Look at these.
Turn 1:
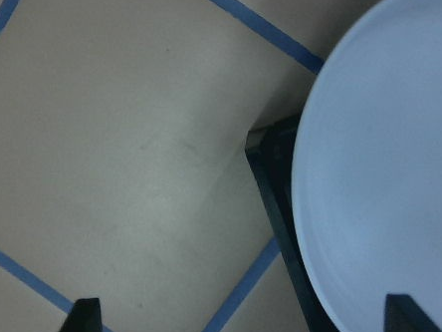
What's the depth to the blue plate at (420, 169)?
28.3 centimeters

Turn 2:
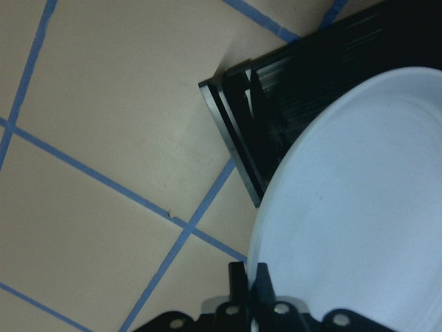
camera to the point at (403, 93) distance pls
16.7 centimeters

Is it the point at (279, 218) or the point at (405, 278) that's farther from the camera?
the point at (405, 278)

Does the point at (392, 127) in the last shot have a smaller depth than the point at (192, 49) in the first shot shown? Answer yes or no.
yes

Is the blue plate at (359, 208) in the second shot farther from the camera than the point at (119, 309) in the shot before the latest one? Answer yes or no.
no

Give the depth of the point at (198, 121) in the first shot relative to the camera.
30.8 centimeters

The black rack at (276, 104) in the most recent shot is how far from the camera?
31.0 centimeters

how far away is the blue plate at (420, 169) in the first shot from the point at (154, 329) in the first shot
21.2 centimeters

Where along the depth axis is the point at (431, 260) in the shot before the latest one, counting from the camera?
28.4 centimeters

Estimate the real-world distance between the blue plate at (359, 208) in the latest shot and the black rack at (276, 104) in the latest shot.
15.2 centimeters

